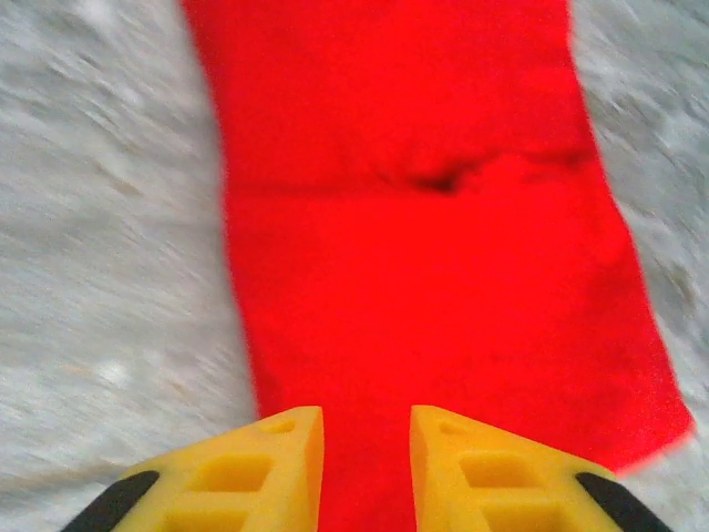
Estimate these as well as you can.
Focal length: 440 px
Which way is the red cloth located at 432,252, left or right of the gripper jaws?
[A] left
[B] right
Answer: B
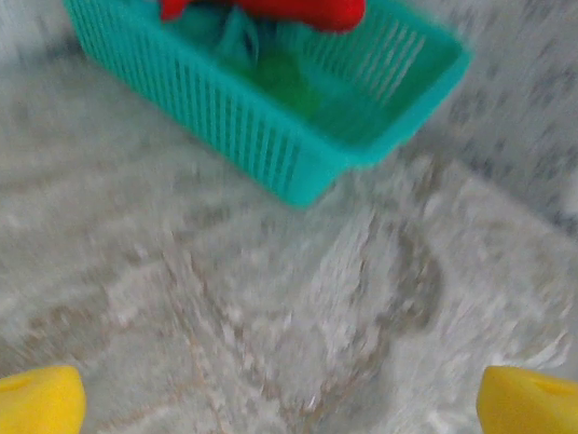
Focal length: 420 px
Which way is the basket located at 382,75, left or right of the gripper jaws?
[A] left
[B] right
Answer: B
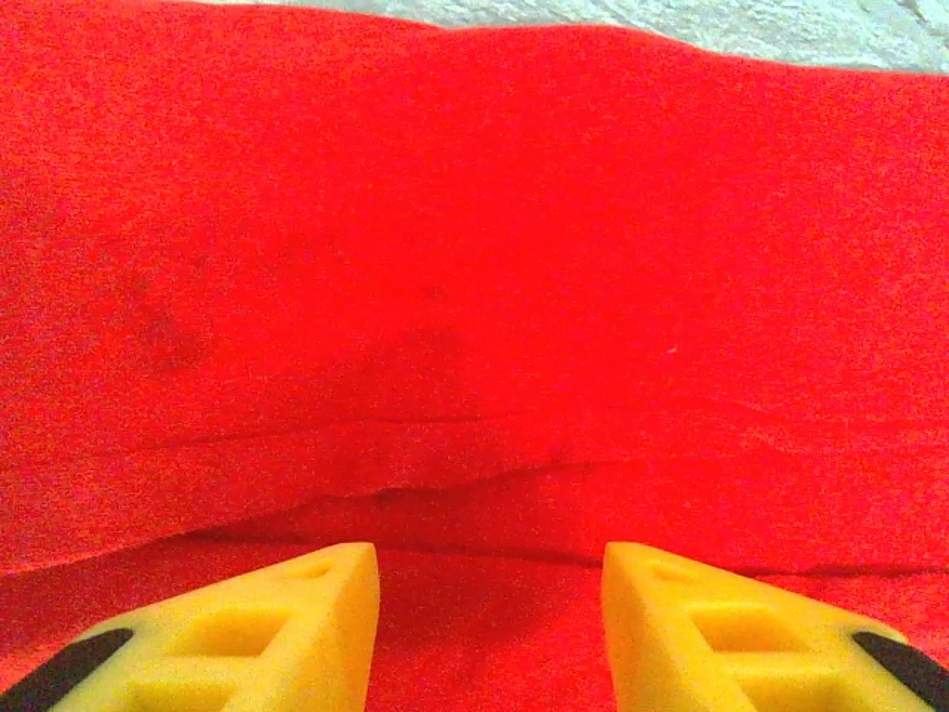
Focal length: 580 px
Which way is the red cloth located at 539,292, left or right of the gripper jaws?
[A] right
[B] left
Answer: A
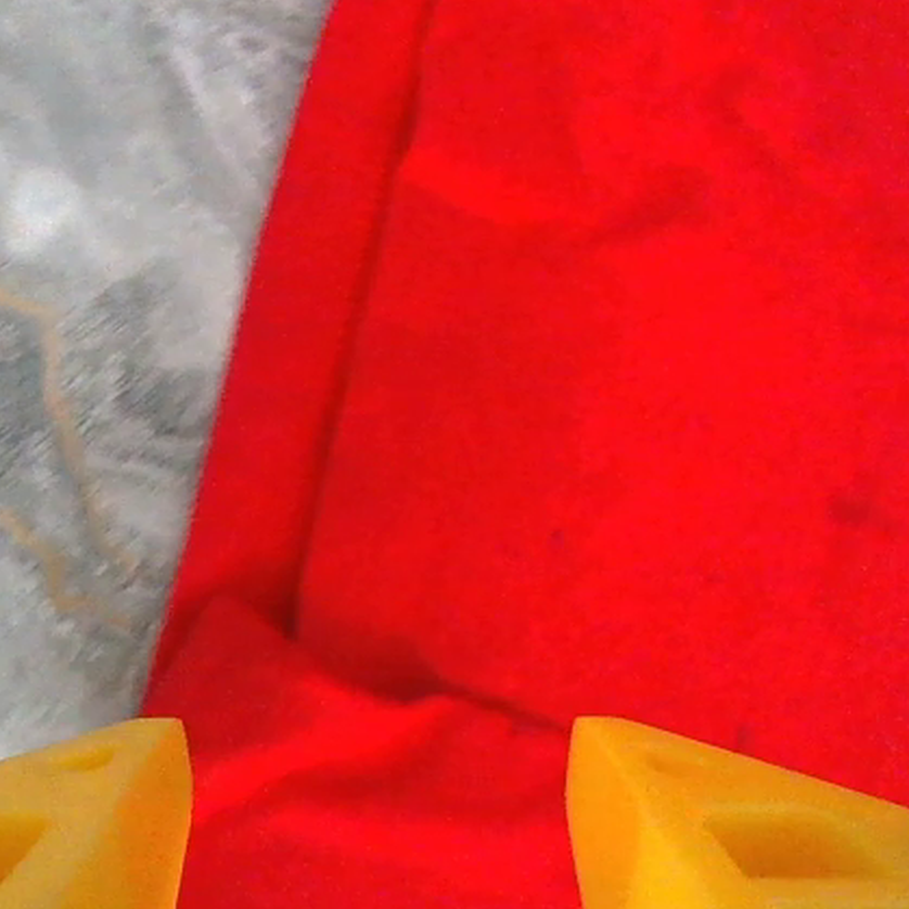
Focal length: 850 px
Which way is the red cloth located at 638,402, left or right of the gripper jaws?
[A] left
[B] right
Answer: B
